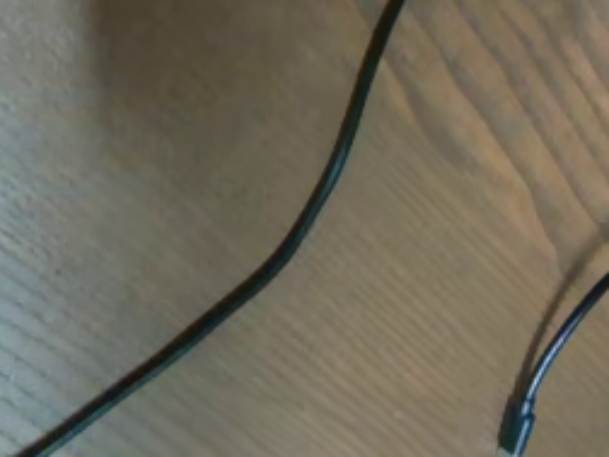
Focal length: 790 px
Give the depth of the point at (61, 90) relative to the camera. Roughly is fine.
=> Estimated at 23 cm.
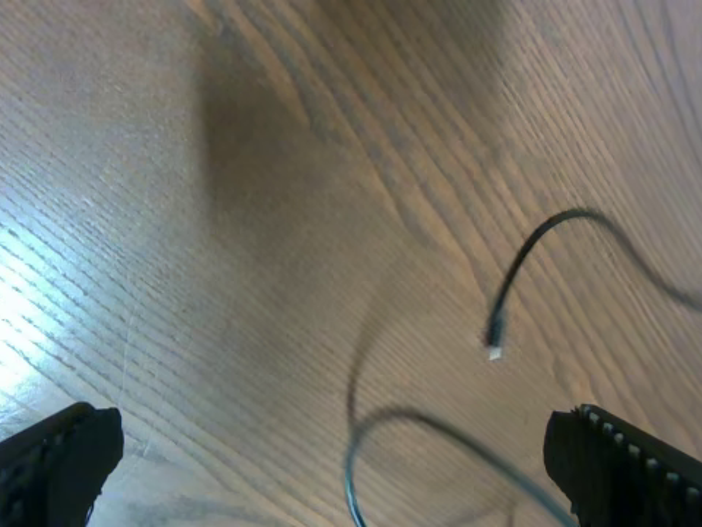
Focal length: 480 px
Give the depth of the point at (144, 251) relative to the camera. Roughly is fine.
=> Estimated at 22 cm.
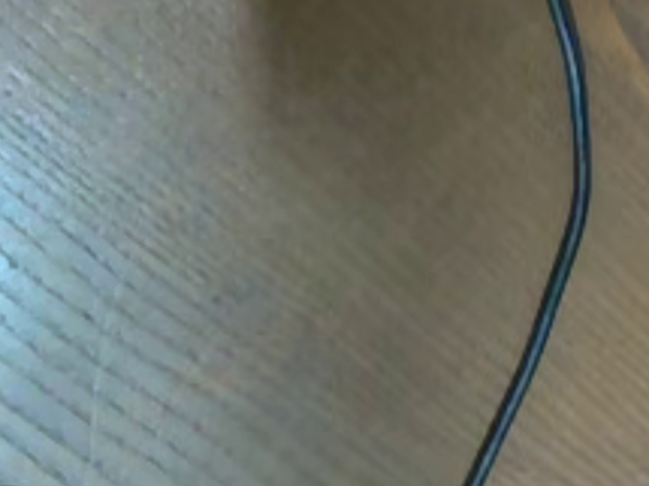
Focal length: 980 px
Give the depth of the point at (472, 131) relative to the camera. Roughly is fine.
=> Estimated at 25 cm.
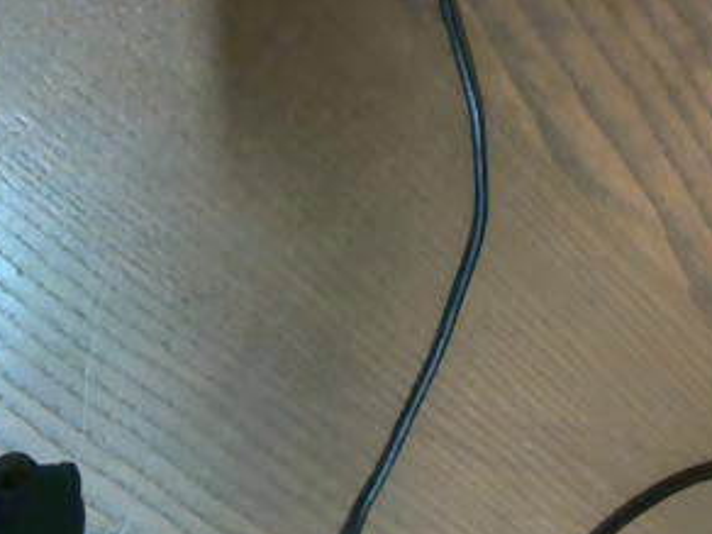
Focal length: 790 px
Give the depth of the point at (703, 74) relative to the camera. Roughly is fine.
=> Estimated at 27 cm.
